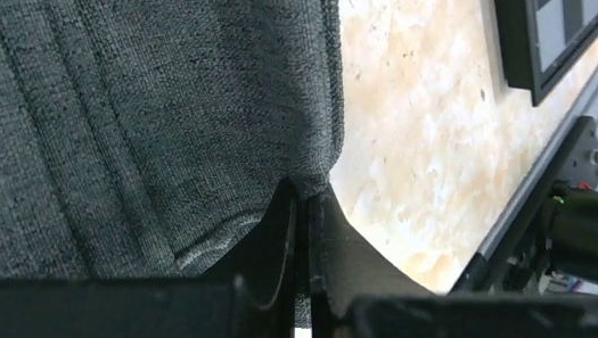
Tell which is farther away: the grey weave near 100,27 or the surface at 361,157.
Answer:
The surface at 361,157 is more distant.
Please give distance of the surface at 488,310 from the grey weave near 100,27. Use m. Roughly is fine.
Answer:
They're about 0.12 m apart.
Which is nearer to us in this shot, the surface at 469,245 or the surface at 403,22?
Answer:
the surface at 403,22
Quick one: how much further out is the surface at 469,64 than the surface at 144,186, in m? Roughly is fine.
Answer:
Around 0.12 m, I think.
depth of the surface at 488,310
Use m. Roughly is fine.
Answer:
It's about 0.03 m away.
